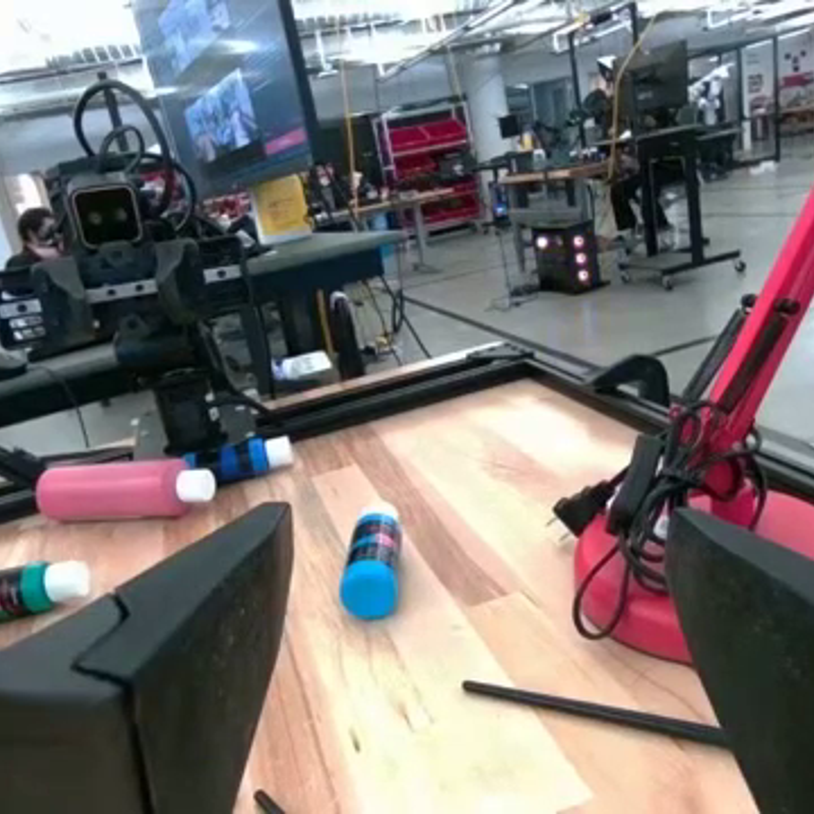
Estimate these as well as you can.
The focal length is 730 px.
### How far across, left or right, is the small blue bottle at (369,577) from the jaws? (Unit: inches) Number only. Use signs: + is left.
1.4

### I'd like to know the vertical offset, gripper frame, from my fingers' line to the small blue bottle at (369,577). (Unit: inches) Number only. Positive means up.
-7.3

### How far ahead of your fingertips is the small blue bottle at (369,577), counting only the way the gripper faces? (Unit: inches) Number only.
10.7

